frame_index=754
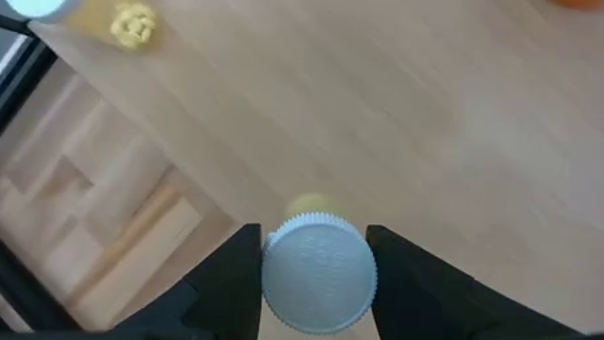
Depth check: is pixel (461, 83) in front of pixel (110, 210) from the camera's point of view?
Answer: yes
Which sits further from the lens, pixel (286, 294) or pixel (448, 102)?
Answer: pixel (448, 102)
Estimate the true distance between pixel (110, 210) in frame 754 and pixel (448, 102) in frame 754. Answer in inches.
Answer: approx. 11.2 inches
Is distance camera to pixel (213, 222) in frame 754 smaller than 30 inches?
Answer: yes
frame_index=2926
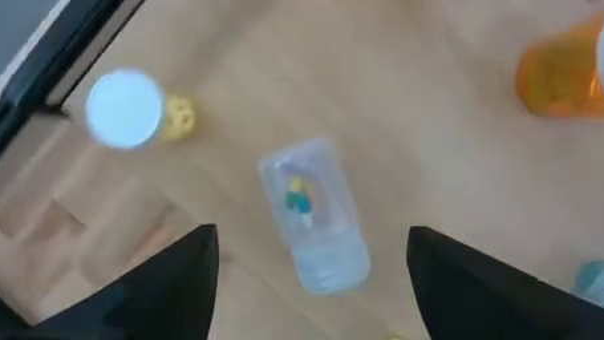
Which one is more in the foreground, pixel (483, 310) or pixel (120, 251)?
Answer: pixel (483, 310)
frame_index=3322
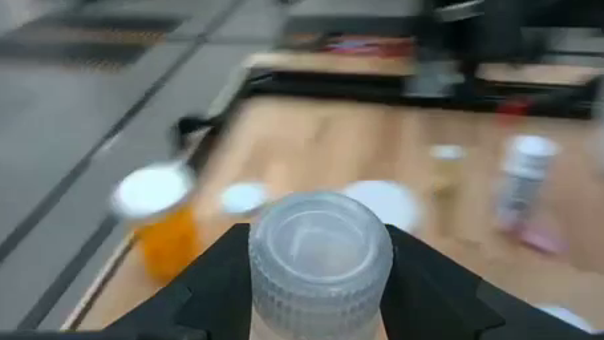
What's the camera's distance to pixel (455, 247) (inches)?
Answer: approx. 18.5 inches
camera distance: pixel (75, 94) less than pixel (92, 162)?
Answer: no
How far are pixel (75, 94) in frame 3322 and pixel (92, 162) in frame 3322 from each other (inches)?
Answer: approx. 28.6 inches
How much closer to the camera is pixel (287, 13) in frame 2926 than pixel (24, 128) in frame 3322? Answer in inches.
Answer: 79.8 inches
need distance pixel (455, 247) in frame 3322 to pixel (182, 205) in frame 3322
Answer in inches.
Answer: approx. 12.8 inches
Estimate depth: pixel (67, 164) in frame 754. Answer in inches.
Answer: approx. 13.8 inches
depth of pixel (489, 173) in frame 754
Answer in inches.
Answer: approx. 6.7 inches
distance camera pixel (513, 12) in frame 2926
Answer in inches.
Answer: approx. 7.8 inches
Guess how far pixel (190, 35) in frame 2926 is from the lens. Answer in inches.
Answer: approx. 7.8 inches
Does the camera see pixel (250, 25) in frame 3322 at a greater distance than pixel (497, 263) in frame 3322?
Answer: yes
